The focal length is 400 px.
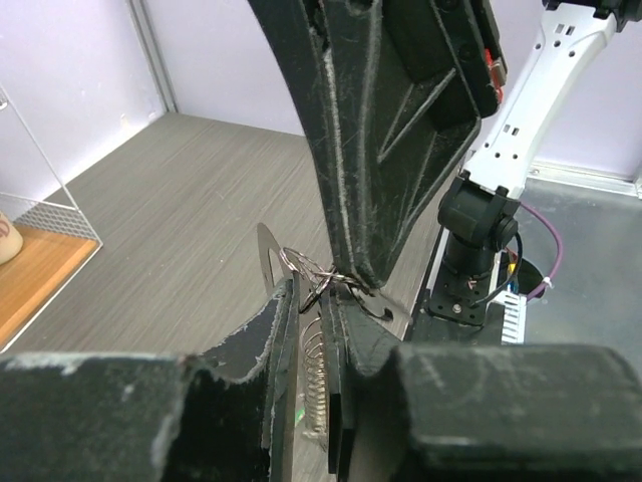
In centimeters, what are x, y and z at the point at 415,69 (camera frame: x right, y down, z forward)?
(3.2, -5.9, 13.4)

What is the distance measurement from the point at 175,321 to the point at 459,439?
0.54m

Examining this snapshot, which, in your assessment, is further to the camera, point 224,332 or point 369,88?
point 224,332

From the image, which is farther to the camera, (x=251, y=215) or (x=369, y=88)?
(x=251, y=215)

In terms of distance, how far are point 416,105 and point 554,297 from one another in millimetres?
489

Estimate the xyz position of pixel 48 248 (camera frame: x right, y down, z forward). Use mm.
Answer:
(-432, 9, 617)

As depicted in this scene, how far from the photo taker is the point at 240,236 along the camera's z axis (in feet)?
2.07

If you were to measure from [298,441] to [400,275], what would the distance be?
0.850ft

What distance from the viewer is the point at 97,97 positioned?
0.81 m

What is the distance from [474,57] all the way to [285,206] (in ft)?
1.84

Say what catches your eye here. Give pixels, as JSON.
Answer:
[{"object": "wire coil", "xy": [313, 375]}, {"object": "keyring", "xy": [266, 263]}]

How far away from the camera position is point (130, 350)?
493mm

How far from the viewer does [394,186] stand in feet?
0.40

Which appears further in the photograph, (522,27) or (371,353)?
(522,27)

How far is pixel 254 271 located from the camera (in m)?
0.58

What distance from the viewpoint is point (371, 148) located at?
0.369ft

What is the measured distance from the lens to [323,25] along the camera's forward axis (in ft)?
0.38

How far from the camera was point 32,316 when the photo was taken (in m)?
0.54
